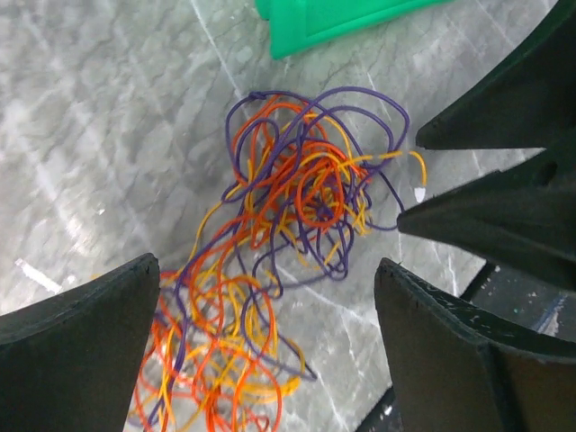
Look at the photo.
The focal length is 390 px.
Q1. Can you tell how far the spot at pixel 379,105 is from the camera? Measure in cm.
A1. 23.1

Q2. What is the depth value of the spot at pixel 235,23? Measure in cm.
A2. 20.2

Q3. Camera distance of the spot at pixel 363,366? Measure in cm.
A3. 24.6

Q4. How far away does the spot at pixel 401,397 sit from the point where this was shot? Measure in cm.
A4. 11.3

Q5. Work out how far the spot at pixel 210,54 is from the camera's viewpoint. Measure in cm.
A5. 20.0

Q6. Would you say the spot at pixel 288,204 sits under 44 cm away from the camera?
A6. yes

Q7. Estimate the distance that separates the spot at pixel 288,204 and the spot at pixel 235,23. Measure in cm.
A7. 9.8

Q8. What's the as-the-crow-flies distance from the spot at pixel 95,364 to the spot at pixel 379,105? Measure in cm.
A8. 19.8

